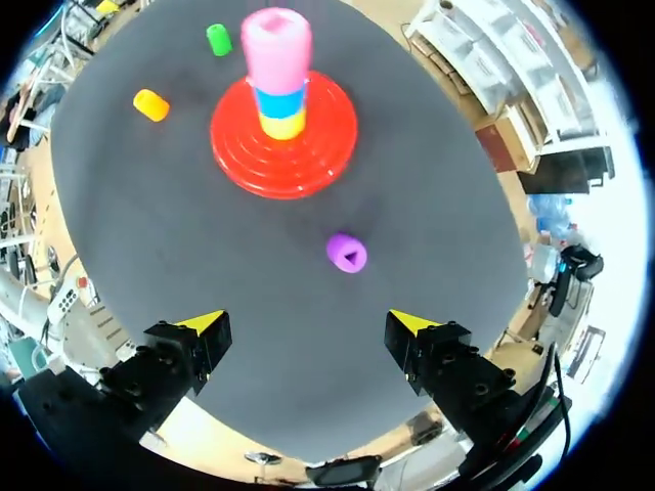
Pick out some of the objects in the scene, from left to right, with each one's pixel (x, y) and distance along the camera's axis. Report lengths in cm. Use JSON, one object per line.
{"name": "yellow cylinder block", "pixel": [289, 128], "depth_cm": 19.2}
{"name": "red round plate", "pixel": [302, 166], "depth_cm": 21.9}
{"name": "cardboard box", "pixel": [463, 88], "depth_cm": 96.2}

